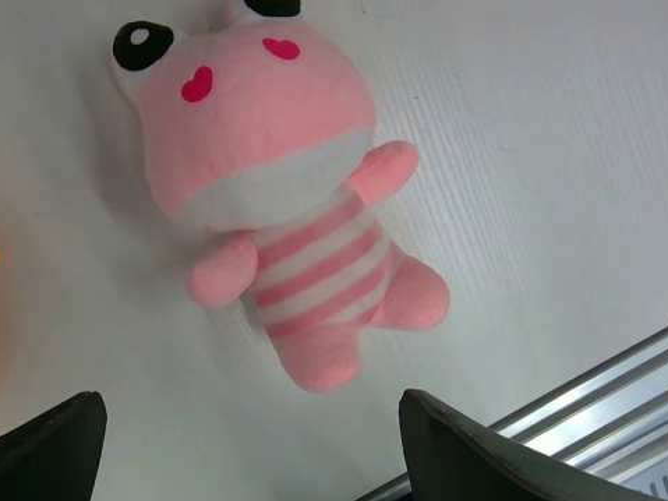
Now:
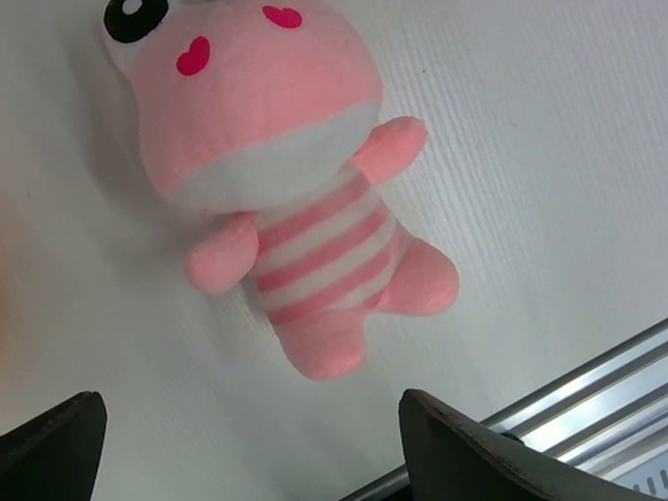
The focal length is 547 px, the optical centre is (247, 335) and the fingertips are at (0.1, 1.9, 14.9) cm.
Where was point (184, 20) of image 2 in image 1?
[189, 50]
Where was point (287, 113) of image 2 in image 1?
[286, 138]
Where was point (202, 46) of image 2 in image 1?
[206, 75]
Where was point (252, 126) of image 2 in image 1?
[252, 150]
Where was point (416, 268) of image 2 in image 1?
[409, 285]
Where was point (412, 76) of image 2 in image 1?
[404, 102]
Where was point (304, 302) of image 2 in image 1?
[301, 316]
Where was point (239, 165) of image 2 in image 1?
[239, 186]
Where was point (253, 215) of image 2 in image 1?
[252, 234]
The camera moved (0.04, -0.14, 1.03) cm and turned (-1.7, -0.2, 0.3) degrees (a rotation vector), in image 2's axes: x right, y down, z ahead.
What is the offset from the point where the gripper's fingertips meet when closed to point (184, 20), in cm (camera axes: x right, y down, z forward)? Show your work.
In image 1: (189, 50)
Lens distortion: small
Corrected for the turn = (189, 50) rotated by (1.7, 0.2, -0.3) degrees = (188, 29)
Shift in y = 29 - 20 = 9 px, too small to triangulate
Estimated depth ≈ 22.1 cm
Right of the camera ≈ -2.5 cm
Down from the camera ≈ -12.9 cm
Offset = (right, down, depth) - fingertips = (-2.5, -12.9, 22.1) - (0.1, 1.9, 14.9) = (-2.6, -14.8, 7.2) cm
Would closing now pinch that exact spot? no
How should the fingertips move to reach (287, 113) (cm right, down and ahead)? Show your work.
In image 1: (286, 138)
Lens distortion: small
Corrected for the turn = (286, 138) rotated by (1.7, 0.2, -0.3) degrees = (287, 119)
Shift in y = 119 - 113 = 6 px, too small to triangulate
Estimated depth ≈ 21.5 cm
Right of the camera = (x - centre x) · depth / focal length = (287 - 247) · 21.5 / 547 = 1.6 cm
Down from the camera = (y - centre y) · depth / focal length = (113 - 335) · 21.5 / 547 = -8.7 cm
Offset = (right, down, depth) - fingertips = (1.6, -8.7, 21.5) - (0.1, 1.9, 14.9) = (1.5, -10.6, 6.6) cm
Would closing now pinch that exact spot? no
